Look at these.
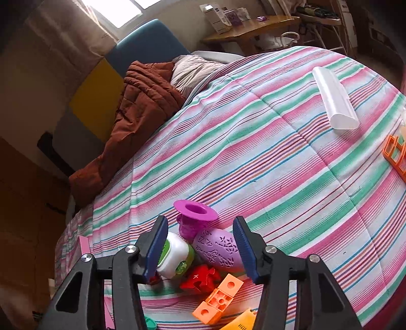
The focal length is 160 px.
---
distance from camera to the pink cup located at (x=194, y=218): 17.2 centimetres.
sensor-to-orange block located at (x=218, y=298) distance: 11.6 centimetres.
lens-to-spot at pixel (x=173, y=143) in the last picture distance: 32.2 centimetres.
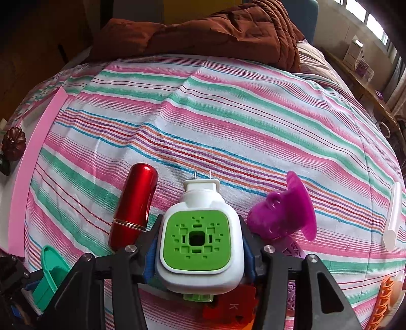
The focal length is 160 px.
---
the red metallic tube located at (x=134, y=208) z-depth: 10.3 centimetres.
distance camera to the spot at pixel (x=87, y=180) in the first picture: 38.9 centimetres.
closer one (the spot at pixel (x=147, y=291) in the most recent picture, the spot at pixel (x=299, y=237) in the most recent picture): The spot at pixel (x=147, y=291) in the most recent picture.
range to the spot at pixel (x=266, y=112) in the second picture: 17.2 centimetres.
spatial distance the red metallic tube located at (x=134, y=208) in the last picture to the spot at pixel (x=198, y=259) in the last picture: 5.9 centimetres.
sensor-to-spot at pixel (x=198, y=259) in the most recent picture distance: 7.1 centimetres.
